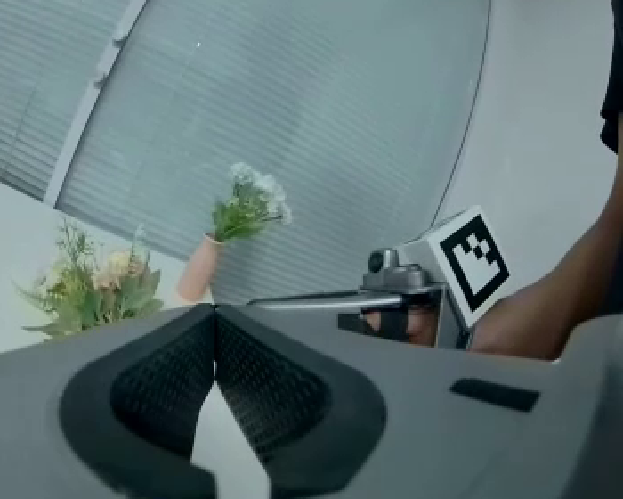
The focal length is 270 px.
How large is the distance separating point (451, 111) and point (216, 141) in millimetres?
810

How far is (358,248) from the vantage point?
34.10 inches

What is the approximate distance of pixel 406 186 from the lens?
2.857 feet

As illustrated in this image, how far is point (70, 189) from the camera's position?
44.8 cm

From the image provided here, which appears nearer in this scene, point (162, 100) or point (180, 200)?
point (162, 100)

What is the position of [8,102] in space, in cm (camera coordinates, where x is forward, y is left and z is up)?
(28.7, 67.9, 30.5)

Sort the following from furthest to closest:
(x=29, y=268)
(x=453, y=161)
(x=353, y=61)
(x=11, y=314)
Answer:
(x=453, y=161)
(x=353, y=61)
(x=29, y=268)
(x=11, y=314)

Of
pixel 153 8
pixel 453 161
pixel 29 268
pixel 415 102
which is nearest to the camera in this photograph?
pixel 29 268

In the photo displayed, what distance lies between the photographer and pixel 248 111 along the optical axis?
57.4 cm

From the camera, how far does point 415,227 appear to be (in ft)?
3.10

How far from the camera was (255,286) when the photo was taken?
2.494ft

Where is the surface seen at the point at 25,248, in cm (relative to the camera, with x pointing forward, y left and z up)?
(29.7, 47.2, -3.5)

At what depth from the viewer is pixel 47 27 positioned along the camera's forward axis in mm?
264

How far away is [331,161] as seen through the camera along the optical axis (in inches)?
28.42

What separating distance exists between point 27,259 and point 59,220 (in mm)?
183

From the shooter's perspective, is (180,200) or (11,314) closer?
(11,314)

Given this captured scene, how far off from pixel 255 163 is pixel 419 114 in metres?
0.56

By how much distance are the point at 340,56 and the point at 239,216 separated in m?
0.53

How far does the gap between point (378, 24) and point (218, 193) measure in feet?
2.24

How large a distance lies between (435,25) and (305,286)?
95.4 cm

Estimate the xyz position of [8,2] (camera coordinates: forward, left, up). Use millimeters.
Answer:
(174, 677, 560)

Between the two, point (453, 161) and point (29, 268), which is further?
point (453, 161)

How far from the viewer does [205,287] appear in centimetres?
50.3
